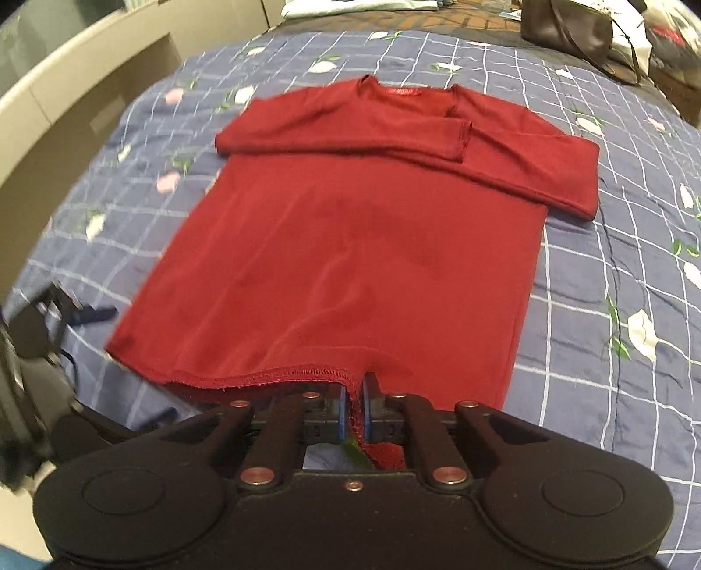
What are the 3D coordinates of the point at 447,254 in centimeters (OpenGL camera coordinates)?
(8.4, 4.4, -29.0)

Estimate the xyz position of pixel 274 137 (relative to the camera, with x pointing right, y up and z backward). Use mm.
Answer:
(-116, 239, -422)

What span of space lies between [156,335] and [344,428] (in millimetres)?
271

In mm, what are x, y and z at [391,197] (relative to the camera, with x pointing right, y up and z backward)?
(39, 111, -332)

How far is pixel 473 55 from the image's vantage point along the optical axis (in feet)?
1.669

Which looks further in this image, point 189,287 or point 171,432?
point 189,287

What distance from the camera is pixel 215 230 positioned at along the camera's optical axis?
0.342 m

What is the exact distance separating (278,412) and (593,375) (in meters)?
0.267

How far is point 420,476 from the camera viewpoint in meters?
0.057

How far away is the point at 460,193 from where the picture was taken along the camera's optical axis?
12.89 inches

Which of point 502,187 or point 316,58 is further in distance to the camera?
point 316,58

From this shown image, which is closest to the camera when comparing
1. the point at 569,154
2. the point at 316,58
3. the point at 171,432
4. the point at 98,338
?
the point at 171,432

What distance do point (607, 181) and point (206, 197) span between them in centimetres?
54.2

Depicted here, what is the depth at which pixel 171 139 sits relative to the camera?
50.4 cm

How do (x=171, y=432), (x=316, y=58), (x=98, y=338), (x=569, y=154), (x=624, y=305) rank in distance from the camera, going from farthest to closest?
(x=316, y=58), (x=569, y=154), (x=98, y=338), (x=624, y=305), (x=171, y=432)

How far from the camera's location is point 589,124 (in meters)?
0.377

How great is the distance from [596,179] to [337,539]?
437mm

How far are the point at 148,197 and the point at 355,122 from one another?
1.101 ft

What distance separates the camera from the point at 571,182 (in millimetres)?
308

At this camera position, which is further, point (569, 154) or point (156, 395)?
point (569, 154)

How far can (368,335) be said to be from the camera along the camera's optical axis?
0.260 meters

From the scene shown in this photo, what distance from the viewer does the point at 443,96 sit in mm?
422

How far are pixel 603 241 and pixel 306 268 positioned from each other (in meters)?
0.325
